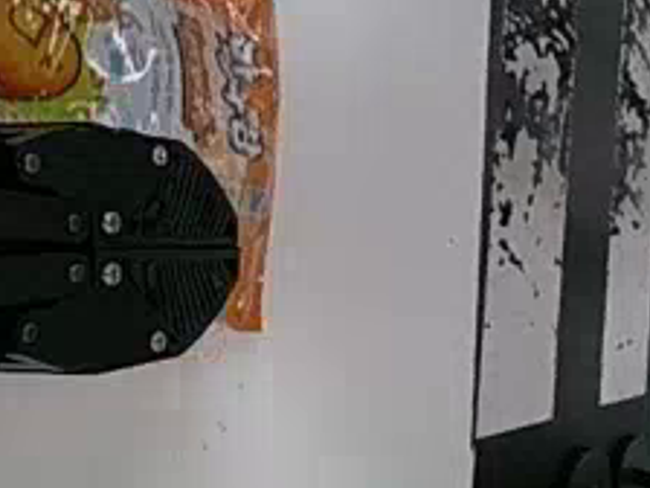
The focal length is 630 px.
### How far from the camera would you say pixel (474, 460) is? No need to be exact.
6 ft

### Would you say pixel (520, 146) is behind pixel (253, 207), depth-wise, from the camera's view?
yes

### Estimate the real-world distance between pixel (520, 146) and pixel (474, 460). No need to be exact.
3 ft

